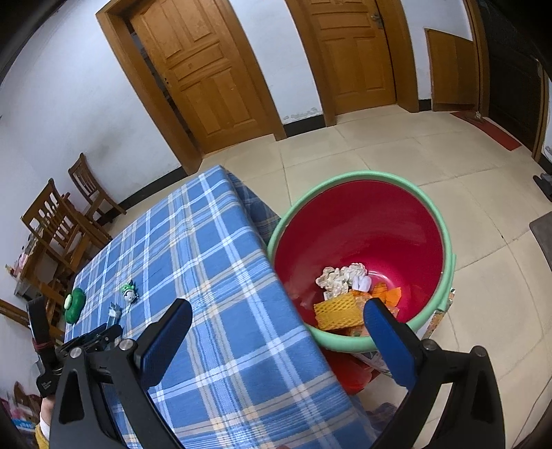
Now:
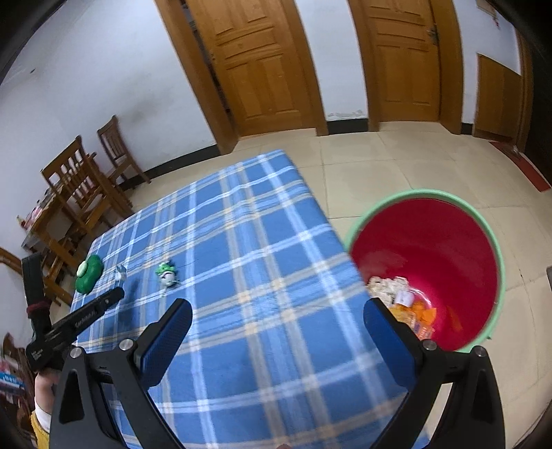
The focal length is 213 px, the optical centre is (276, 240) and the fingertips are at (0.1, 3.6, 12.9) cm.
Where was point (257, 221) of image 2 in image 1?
[193, 235]
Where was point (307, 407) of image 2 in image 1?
[231, 389]
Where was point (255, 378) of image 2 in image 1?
[193, 367]
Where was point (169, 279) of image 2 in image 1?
[129, 295]
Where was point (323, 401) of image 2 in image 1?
[243, 384]
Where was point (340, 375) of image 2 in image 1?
[256, 360]
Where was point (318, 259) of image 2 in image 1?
[236, 259]
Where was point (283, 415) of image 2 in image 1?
[214, 398]
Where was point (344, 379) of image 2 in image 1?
[260, 363]
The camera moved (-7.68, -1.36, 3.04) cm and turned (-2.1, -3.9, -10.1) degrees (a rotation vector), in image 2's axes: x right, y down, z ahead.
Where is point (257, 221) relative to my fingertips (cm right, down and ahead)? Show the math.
Same point in image 1: (193, 235)
Lens distortion: too large to triangulate
Depth by eye ≈ 28.4 cm
Right of the camera = (x - centre x) × depth / focal length = (257 - 276) × 28.4 / 213 = -2.5 cm
Down from the camera = (y - centre y) × depth / focal length = (221 - 240) × 28.4 / 213 = -2.5 cm
Offset = (right, down, depth) - fingertips = (-2.5, -2.5, 28.4) - (0.1, 3.6, 12.9) = (-2.6, -6.1, 15.5) cm
Would the fingertips close on that exact spot? no
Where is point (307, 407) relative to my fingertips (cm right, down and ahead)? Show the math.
Same point in image 1: (231, 389)
Lens distortion: too large to triangulate
Depth by eye ≈ 13.1 cm
Right of the camera ≈ 2.5 cm
Down from the camera ≈ 13.5 cm
Offset = (right, down, depth) - fingertips = (2.5, 13.5, 13.1) - (0.1, 3.6, 12.9) = (2.4, 9.9, 0.2) cm
Would the fingertips close on that exact spot? no
